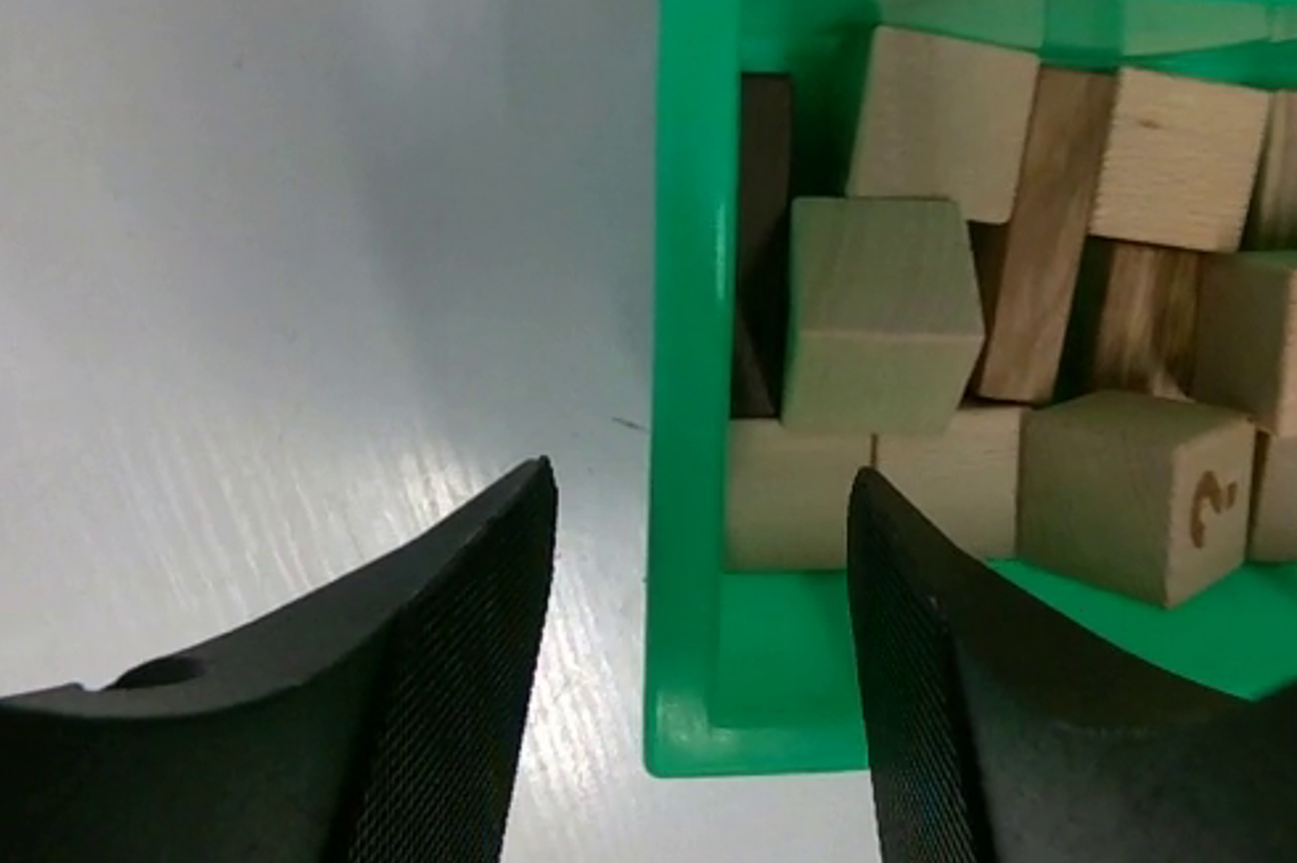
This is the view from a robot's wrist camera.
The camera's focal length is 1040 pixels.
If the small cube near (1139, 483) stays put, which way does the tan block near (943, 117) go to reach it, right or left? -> right
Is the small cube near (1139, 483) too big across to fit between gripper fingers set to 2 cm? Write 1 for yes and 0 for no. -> 1
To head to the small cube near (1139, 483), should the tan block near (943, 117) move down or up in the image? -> down
